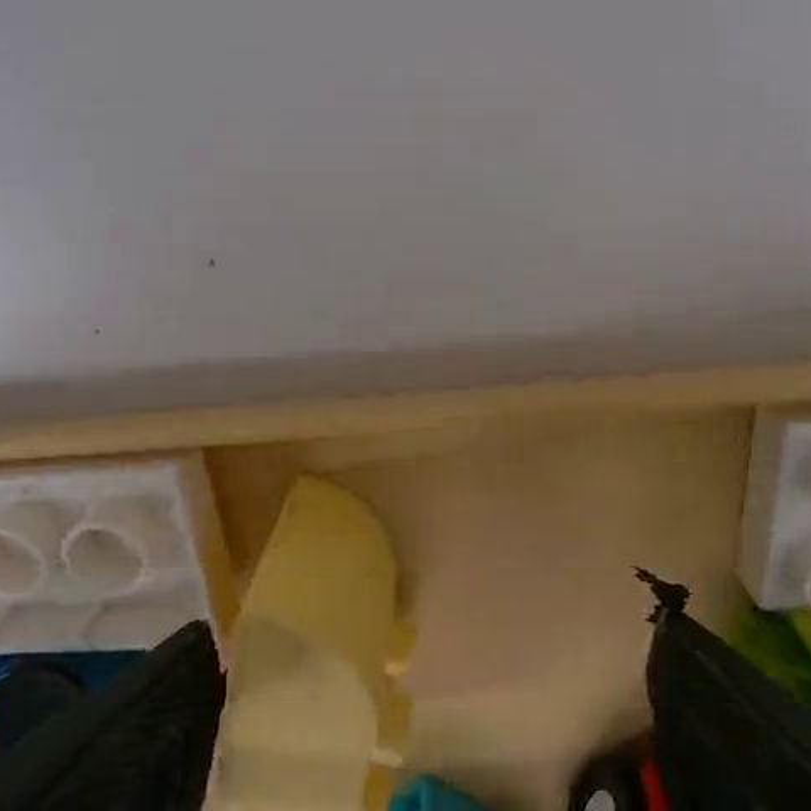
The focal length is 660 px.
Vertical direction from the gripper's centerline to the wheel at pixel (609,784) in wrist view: Down
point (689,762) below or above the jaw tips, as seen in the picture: Below
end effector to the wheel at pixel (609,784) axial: 0.8 centimetres
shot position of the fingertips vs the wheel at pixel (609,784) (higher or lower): Higher
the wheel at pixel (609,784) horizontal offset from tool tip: Right 3.3 centimetres
